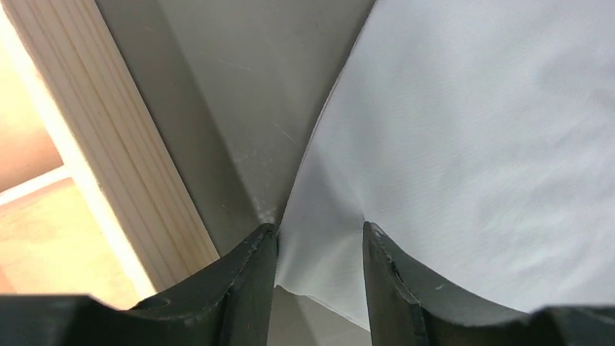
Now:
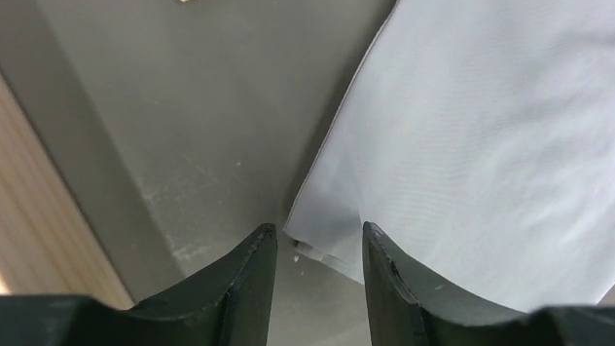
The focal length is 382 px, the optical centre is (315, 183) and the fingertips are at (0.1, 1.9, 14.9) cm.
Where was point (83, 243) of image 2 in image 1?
[181, 201]
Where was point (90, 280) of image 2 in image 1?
[188, 236]
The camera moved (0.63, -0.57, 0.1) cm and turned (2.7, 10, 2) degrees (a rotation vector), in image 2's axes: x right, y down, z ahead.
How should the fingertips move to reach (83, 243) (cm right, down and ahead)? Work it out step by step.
In image 1: (181, 201)
Lens distortion: small, but the parallax is too slight for a reliable depth
Depth by eye: about 13.6 cm
Right of the camera = (x - centre x) * depth / focal length = (83 - 315) * 13.6 / 382 = -8.3 cm
Down from the camera = (y - centre y) * depth / focal length = (243 - 183) * 13.6 / 382 = 2.1 cm
Offset = (right, down, depth) - fingertips = (-8.3, 2.1, 13.6) - (0.1, 1.9, 14.9) = (-8.4, 0.2, -1.3) cm
Is that point where the fingertips would close? no
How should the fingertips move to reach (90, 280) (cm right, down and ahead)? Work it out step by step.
In image 1: (188, 236)
Lens distortion: small, but the parallax is too slight for a reliable depth
Depth by eye: about 13.2 cm
Right of the camera = (x - centre x) * depth / focal length = (90 - 315) * 13.2 / 382 = -7.8 cm
Down from the camera = (y - centre y) * depth / focal length = (280 - 183) * 13.2 / 382 = 3.4 cm
Offset = (right, down, depth) - fingertips = (-7.8, 3.4, 13.2) - (0.1, 1.9, 14.9) = (-7.9, 1.5, -1.7) cm
Is that point where the fingertips would close? no
